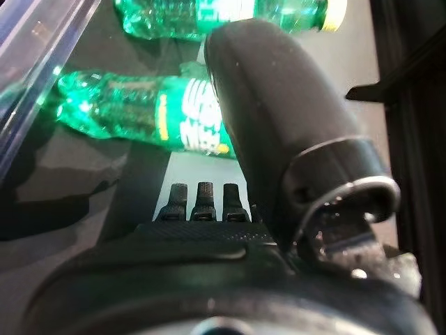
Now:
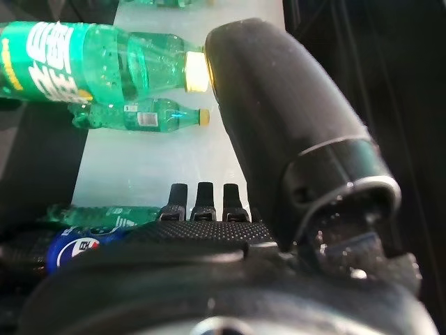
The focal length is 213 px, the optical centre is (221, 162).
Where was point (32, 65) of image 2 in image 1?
[184, 121]
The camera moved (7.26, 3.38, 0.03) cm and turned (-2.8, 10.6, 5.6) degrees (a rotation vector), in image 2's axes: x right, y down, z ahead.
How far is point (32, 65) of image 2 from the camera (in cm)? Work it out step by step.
Same point in image 1: (184, 121)
Lens distortion: small
Corrected for the turn = (184, 121) rotated by (2.8, -10.6, -5.6) degrees = (136, 114)
Disparity in x = 136 - 32 = 104 px
Pixels from centre = 136 - 221 = -85 px
Depth = (focal length · move right - pixels from centre · move ahead) / disparity = (213 · 7.26 - (-85) · 0.03) / 104 = (1546.38 - (-2.55)) / 104 = 1548.93 / 104 = 14.9 cm
